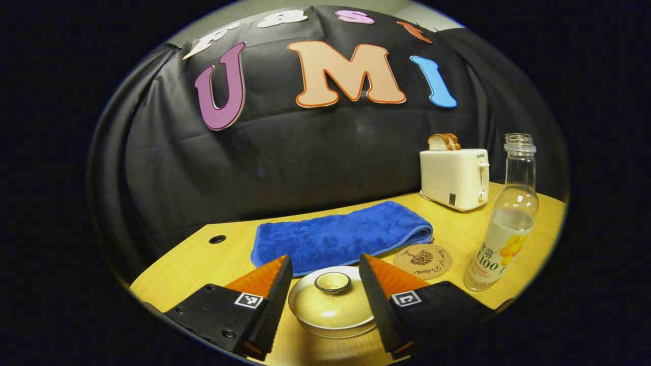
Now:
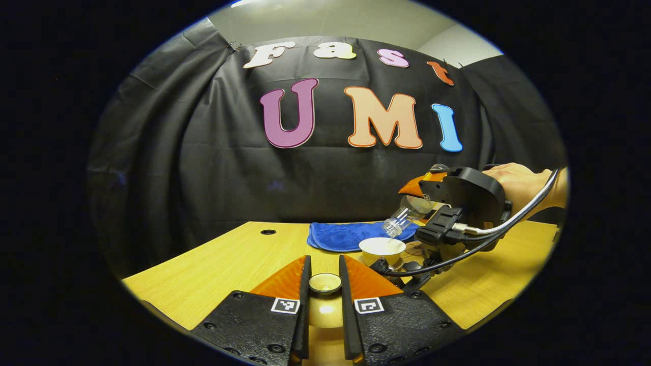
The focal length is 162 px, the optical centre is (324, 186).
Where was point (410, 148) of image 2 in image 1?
[390, 102]
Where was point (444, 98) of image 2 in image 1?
[423, 52]
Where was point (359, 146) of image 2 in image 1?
[314, 107]
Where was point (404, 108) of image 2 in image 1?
[373, 57]
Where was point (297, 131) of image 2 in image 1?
[229, 104]
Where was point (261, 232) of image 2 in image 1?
[210, 240]
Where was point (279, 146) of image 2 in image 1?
[216, 128]
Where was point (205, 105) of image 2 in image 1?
[143, 108]
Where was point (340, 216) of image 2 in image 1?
[308, 205]
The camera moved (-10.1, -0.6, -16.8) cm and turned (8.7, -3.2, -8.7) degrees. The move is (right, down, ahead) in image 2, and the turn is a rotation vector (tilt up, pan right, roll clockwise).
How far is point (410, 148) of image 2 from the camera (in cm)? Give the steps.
In image 1: (390, 102)
Lens distortion: too large to triangulate
Depth ≈ 58.7 cm
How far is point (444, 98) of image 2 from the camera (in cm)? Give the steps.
In image 1: (423, 52)
Lens distortion: too large to triangulate
Depth ≈ 57.0 cm
